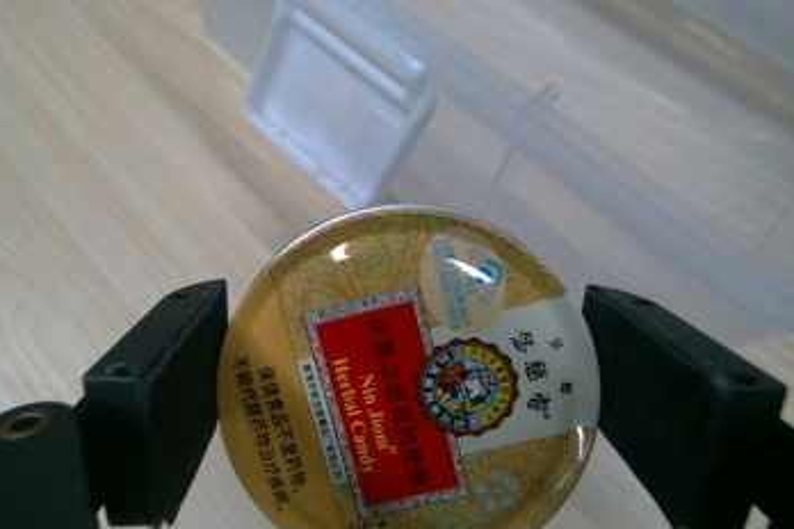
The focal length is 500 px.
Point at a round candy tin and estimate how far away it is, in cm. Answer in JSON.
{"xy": [409, 370], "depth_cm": 7.5}
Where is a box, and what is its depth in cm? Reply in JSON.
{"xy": [617, 124], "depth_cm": 25.6}
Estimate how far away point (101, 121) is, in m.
0.257
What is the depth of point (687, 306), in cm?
21.8
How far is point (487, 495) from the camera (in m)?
0.075
